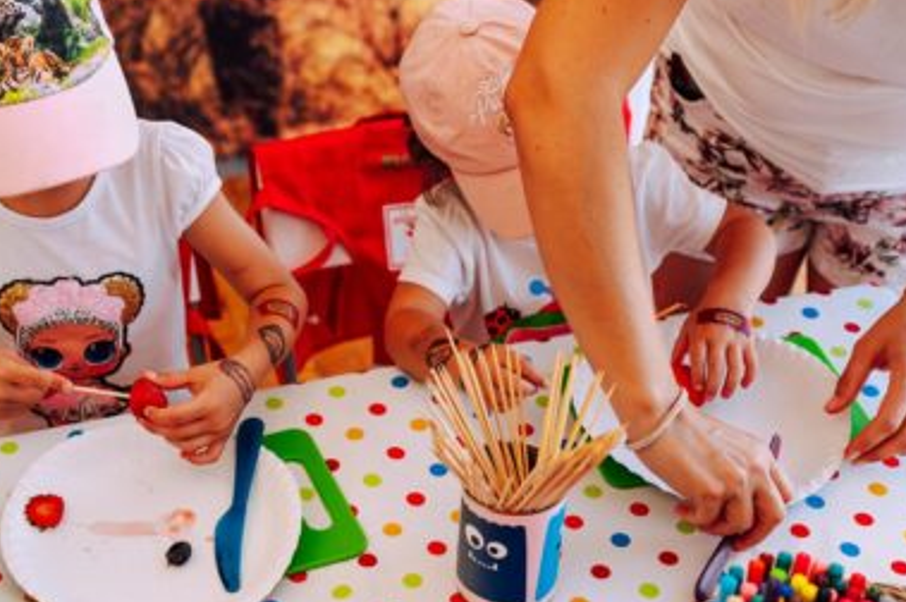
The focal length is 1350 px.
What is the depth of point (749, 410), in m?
1.40
